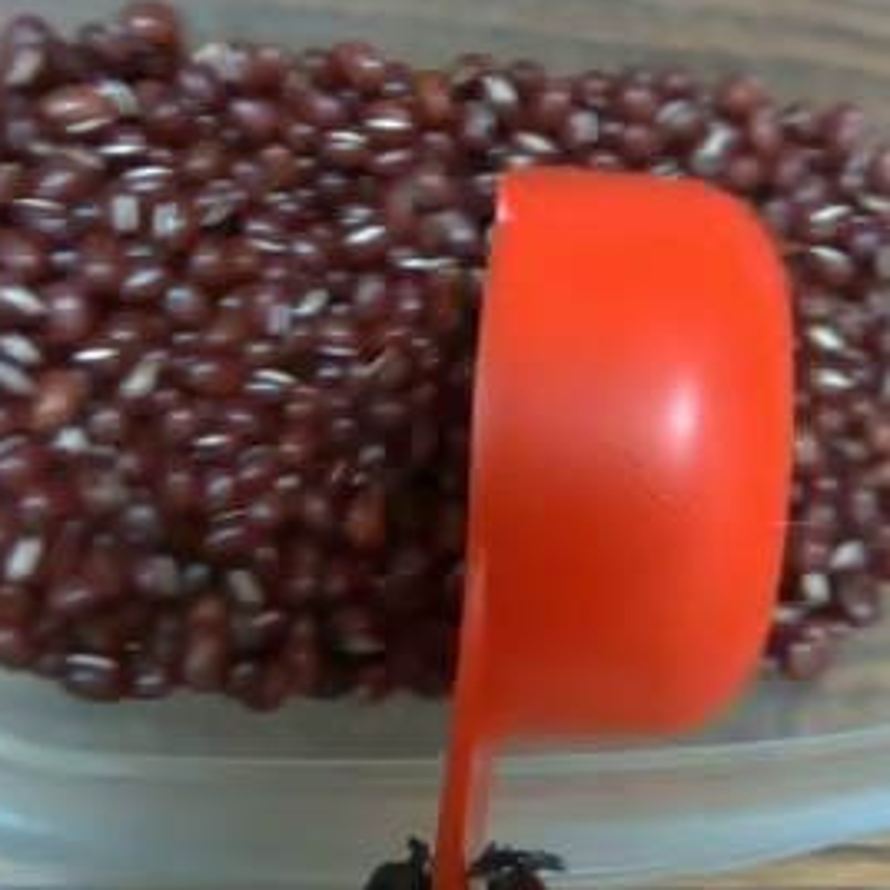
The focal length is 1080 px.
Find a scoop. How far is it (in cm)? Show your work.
Pixel: (635, 333)
Edges: (466, 606), (763, 631)
Size in pixels = √((763 - 466)² + (631 - 606)²) = 298 px
Physical size ≈ 2.9 cm
Distance from the camera = focal length · physical size / size in pixels = 1080 · 2.9 / 298 = 10.5 cm
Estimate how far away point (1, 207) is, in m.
0.13
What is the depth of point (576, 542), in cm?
9.7
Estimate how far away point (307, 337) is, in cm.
14.0
